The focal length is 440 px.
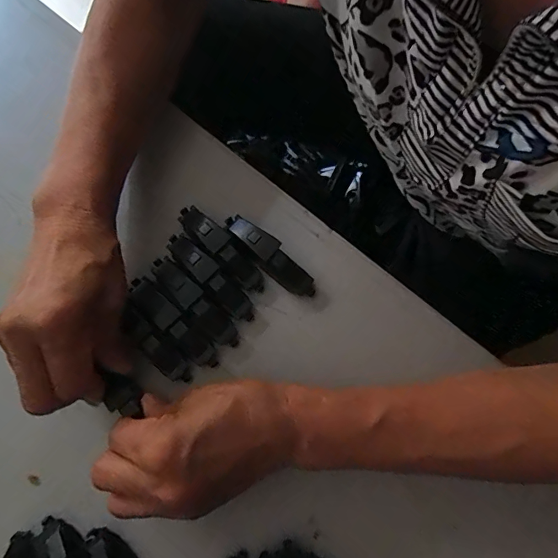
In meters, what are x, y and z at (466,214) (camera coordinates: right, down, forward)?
(0.123, -0.042, 0.287)

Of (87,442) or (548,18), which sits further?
(87,442)

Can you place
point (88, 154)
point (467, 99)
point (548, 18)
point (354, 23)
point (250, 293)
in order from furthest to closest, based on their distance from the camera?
point (250, 293)
point (88, 154)
point (354, 23)
point (467, 99)
point (548, 18)

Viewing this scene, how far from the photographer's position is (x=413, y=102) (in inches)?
10.08

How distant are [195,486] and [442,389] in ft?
0.491

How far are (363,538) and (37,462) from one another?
0.223 metres

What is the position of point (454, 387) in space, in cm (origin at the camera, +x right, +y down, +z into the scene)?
(10.5, 6.5, 26.2)

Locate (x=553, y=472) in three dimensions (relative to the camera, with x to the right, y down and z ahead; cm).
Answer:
(15.1, 10.6, 24.1)

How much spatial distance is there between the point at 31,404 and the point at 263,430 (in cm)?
12.9

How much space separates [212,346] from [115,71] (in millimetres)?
193

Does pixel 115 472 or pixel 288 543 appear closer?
pixel 115 472

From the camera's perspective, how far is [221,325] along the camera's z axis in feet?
1.020

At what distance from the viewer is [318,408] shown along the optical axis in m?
0.253

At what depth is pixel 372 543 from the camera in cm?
28.6

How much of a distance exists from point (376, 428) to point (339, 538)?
0.092 m

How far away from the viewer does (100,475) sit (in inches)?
9.46

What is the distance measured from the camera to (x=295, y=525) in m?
0.288

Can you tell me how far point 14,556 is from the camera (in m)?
0.270

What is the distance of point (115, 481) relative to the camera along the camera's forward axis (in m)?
0.236

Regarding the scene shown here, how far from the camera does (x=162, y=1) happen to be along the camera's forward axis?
0.293 m

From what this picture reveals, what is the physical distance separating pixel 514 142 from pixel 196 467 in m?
0.226

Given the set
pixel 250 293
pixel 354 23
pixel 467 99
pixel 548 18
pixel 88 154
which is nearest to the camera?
pixel 548 18
